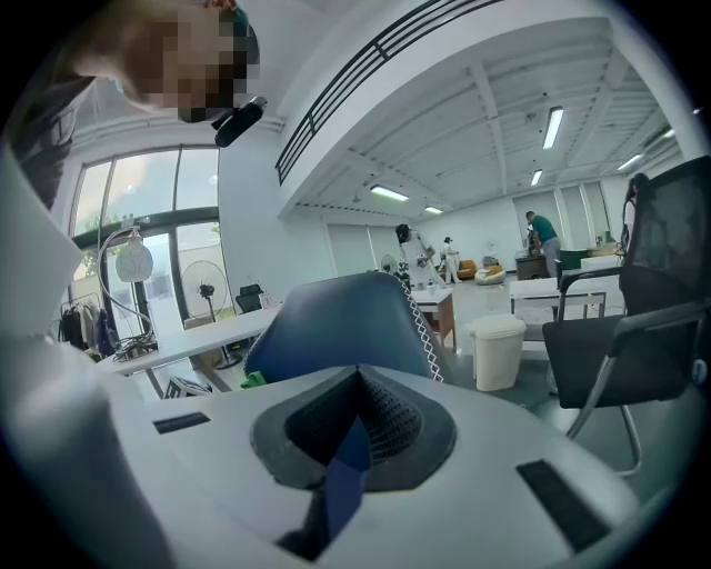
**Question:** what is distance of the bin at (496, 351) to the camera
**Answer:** 0.720 meters

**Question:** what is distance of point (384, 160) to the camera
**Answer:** 2.524 meters

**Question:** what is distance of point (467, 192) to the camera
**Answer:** 4.193 meters

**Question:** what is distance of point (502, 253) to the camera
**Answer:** 4.315 meters

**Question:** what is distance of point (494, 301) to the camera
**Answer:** 2.813 meters

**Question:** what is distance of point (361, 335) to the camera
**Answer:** 0.229 meters

